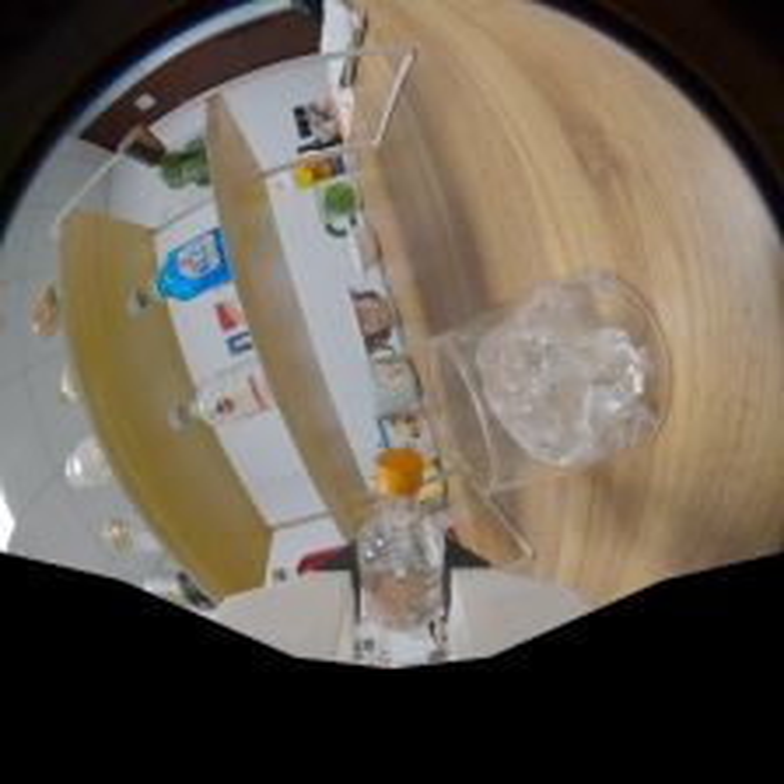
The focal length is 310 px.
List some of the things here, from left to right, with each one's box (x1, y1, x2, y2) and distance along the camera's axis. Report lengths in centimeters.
1. blue bottle: [150, 228, 231, 301]; 14.8 cm
2. clear plastic container: [168, 357, 276, 430]; 17.9 cm
3. clear plastic container: [312, 175, 360, 238]; 49.8 cm
4. clear plastic container: [427, 270, 668, 494]; 8.3 cm
5. crumpled clear plastic: [476, 284, 658, 466]; 8.4 cm

